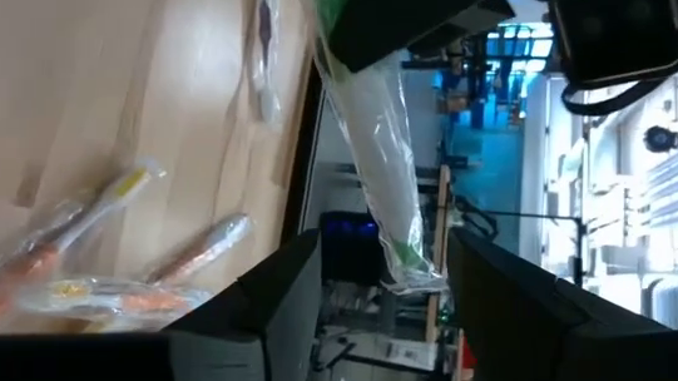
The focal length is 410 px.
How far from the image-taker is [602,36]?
5.96 inches

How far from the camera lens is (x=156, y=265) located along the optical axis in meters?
0.280

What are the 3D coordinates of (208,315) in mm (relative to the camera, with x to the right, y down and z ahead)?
(-20, 19, 64)

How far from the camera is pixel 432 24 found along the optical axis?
4.03 inches

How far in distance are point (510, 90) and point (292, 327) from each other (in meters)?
4.534

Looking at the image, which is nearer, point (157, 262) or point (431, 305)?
point (157, 262)

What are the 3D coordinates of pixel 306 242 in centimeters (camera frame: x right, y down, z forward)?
(-0.8, 1.2, 9.7)

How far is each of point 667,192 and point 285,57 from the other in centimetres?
438.8

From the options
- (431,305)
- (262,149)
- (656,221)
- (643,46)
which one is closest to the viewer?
(643,46)

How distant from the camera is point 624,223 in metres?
3.727

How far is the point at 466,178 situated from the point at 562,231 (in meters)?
1.043

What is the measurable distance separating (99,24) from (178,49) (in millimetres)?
62

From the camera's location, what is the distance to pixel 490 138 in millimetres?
4247

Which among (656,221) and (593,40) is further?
(656,221)

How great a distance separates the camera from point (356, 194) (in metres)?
3.635

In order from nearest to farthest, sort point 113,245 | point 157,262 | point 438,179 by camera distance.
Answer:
point 113,245
point 157,262
point 438,179

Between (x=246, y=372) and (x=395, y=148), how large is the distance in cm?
7.8

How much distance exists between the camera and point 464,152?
14.045 ft

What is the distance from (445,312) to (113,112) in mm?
3043

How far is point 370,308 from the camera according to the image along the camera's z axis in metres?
3.089

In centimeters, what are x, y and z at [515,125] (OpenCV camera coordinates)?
(185.0, -67.4, 418.0)

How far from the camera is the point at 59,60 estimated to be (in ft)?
0.673

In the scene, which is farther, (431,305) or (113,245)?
(431,305)
